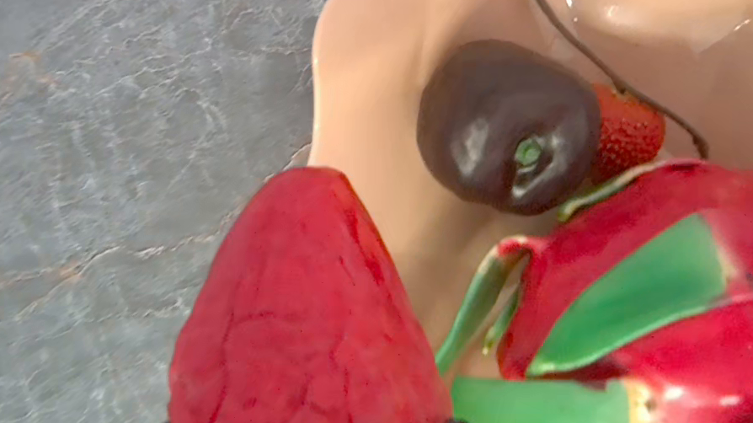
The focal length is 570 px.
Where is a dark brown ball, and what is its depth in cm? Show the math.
Position in the image: (499, 125)
Opposite edges: (420, 102), (594, 152)
Span in pixels = √((594 − 420)² + (152 − 102)²) = 181 px
True span ≈ 5.9 cm
Depth = focal length × true span / span in pixels = 570 × 5.9 / 181 = 18.6 cm
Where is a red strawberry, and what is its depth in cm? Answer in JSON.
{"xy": [305, 390], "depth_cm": 7.8}
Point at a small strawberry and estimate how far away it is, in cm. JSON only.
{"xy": [630, 131], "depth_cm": 20.8}
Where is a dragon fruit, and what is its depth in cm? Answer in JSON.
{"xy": [717, 311], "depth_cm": 14.9}
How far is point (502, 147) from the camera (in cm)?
18.7
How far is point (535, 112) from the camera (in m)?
0.184
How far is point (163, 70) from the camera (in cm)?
27.5
